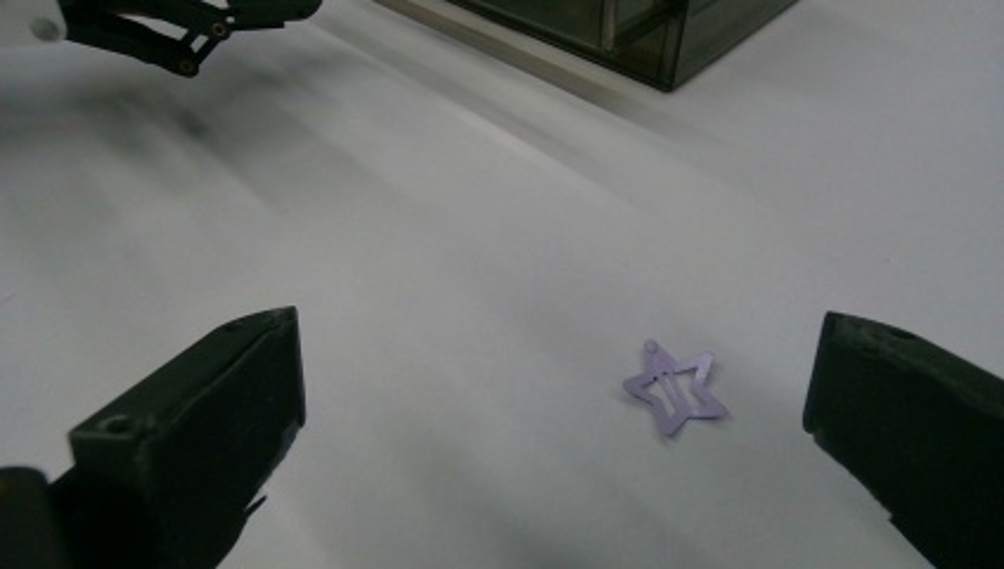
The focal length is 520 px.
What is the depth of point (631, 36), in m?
0.219
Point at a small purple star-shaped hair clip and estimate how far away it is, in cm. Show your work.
Pixel: (664, 368)
Opposite edges: (657, 343), (686, 421)
Size in pixels = √((686 - 657)² + (421 - 343)²) = 83 px
True size ≈ 2.5 cm
Distance from the camera = focal length × true size / size in pixels = 520 × 2.5 / 83 = 15.7 cm
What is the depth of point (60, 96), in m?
0.293
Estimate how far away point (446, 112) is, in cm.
24.8
